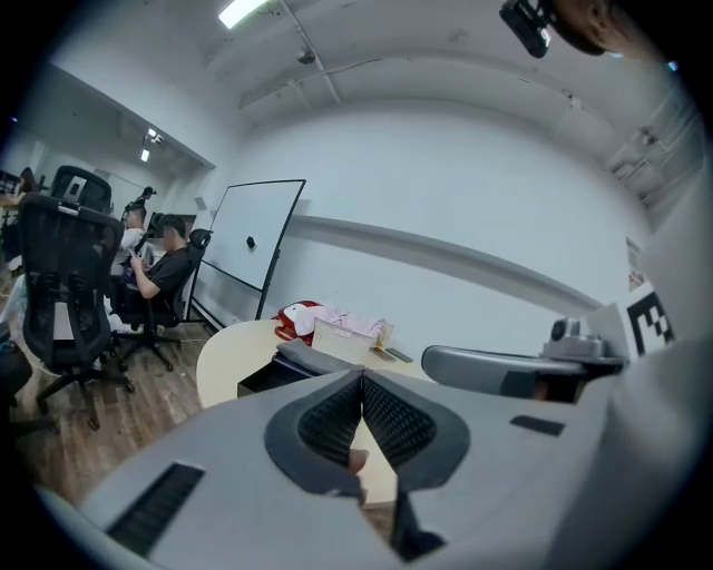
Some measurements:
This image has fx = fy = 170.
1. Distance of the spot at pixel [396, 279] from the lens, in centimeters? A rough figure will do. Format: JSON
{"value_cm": 111}
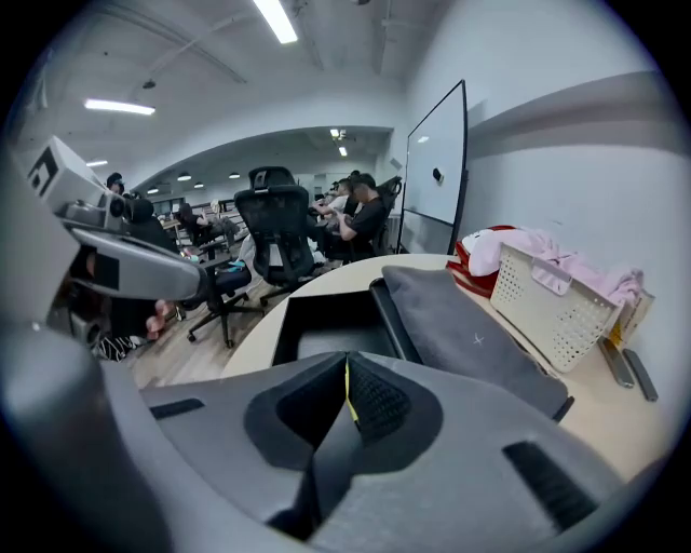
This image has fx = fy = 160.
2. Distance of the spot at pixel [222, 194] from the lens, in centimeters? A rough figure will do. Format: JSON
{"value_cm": 428}
